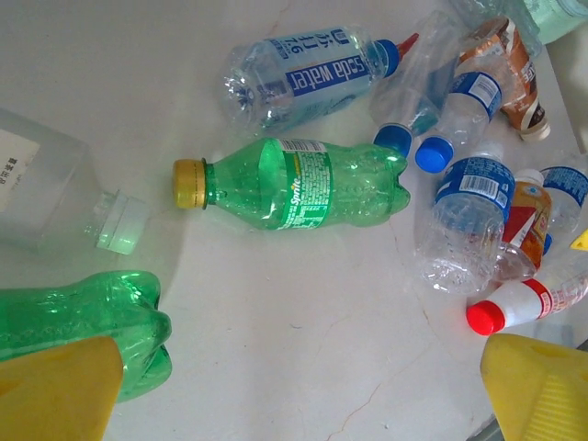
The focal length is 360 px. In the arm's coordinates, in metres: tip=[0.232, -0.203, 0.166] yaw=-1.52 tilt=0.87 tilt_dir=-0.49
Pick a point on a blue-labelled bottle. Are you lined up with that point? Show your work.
Blue-labelled bottle: pixel (282, 82)
Where the gripper would land, going straight down: (173, 334)
Error right in the picture ≈ 0.043 m
Error up in the picture ≈ 0.152 m
Picture right, in the arm's axes = (cos(yaw), sin(yaw)) = (cos(-1.52), sin(-1.52)) = (0.051, -0.999)
Picture up, in the arm's axes = (-sin(yaw), cos(yaw)) = (0.999, 0.051)
Move = error right × picture right + error up × picture up = 0.043 × (0.051, -0.999) + 0.152 × (0.999, 0.051) = (0.154, -0.035) m
Goal = tip + move = (0.232, -0.203) + (0.154, -0.035) = (0.386, -0.238) m
Distance to move = √(0.154² + (-0.035)²) = 0.158 m
Lined up (within 0.02 m)? 0.158 ≥ 0.02, so no
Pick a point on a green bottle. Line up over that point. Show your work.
Green bottle: pixel (278, 184)
Where the gripper would land, going straight down: (173, 334)
Error right in the picture ≈ 0.043 m
Error up in the picture ≈ 0.086 m
Picture right, in the arm's axes = (cos(yaw), sin(yaw)) = (cos(-1.52), sin(-1.52)) = (0.051, -0.999)
Picture up, in the arm's axes = (-sin(yaw), cos(yaw)) = (0.999, 0.051)
Move = error right × picture right + error up × picture up = 0.043 × (0.051, -0.999) + 0.086 × (0.999, 0.051) = (0.088, -0.039) m
Goal = tip + move = (0.232, -0.203) + (0.088, -0.039) = (0.320, -0.242) m
Distance to move = √(0.088² + (-0.039)²) = 0.096 m
Already lined up (within 0.02 m)? 0.096 ≥ 0.02, so no
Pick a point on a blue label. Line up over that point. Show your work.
Blue label: pixel (482, 176)
Where the gripper would land, going straight down: (173, 334)
Error right in the picture ≈ 0.244 m
Error up in the picture ≈ 0.127 m
Picture right, in the arm's axes = (cos(yaw), sin(yaw)) = (cos(-1.52), sin(-1.52)) = (0.051, -0.999)
Picture up, in the arm's axes = (-sin(yaw), cos(yaw)) = (0.999, 0.051)
Move = error right × picture right + error up × picture up = 0.244 × (0.051, -0.999) + 0.127 × (0.999, 0.051) = (0.139, -0.237) m
Goal = tip + move = (0.232, -0.203) + (0.139, -0.237) = (0.371, -0.440) m
Distance to move = √(0.139² + (-0.237)²) = 0.275 m
Already lined up (within 0.02 m)? 0.275 ≥ 0.02, so no
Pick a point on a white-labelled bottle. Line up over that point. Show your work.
White-labelled bottle: pixel (56, 206)
Where the gripper would land, going straight down: (173, 334)
Error right in the picture ≈ -0.065 m
Error up in the picture ≈ 0.056 m
Picture right, in the arm's axes = (cos(yaw), sin(yaw)) = (cos(-1.52), sin(-1.52)) = (0.051, -0.999)
Picture up, in the arm's axes = (-sin(yaw), cos(yaw)) = (0.999, 0.051)
Move = error right × picture right + error up × picture up = -0.065 × (0.051, -0.999) + 0.056 × (0.999, 0.051) = (0.053, 0.068) m
Goal = tip + move = (0.232, -0.203) + (0.053, 0.068) = (0.285, -0.135) m
Distance to move = √(0.053² + 0.068²) = 0.086 m
Already lined up (within 0.02 m)? 0.086 ≥ 0.02, so no
